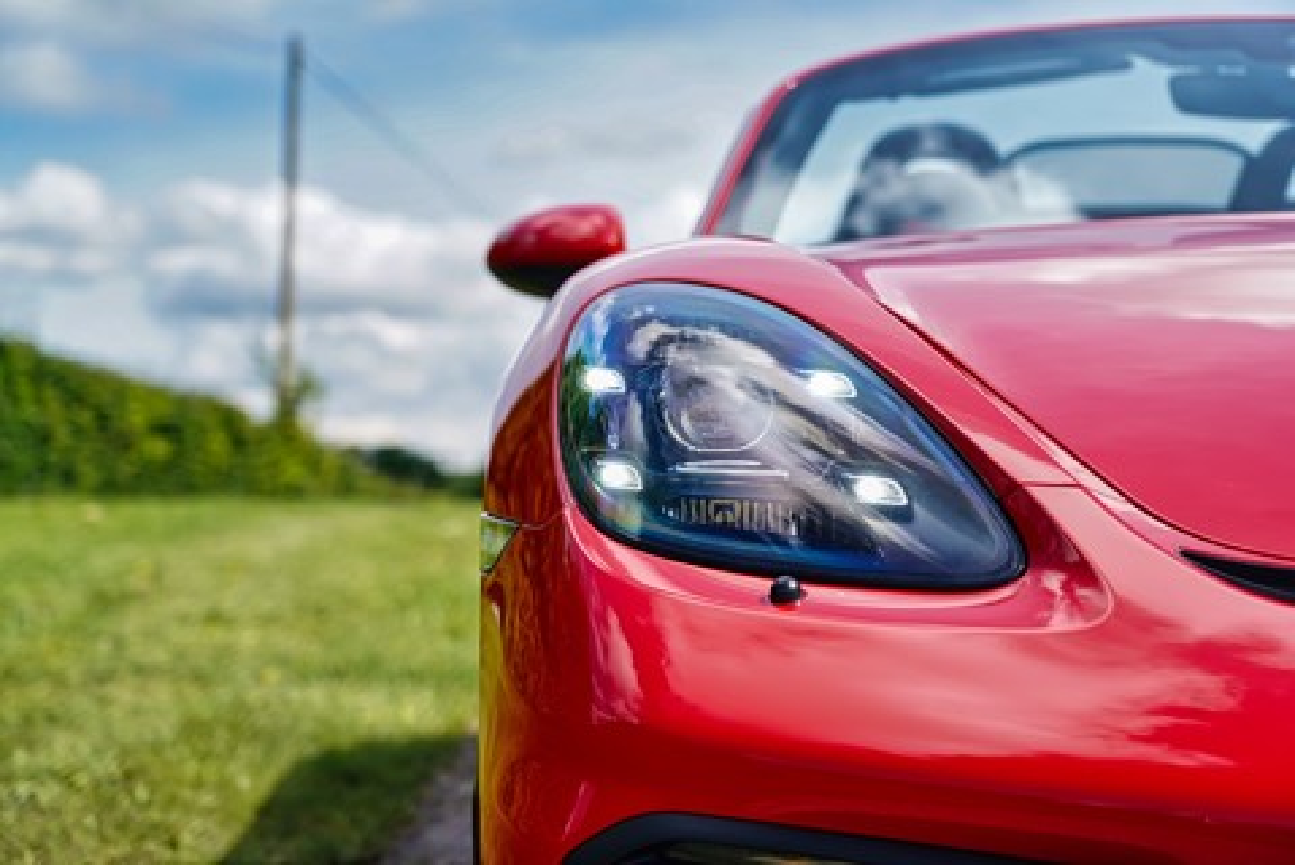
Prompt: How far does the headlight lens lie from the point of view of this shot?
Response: 2.57 m

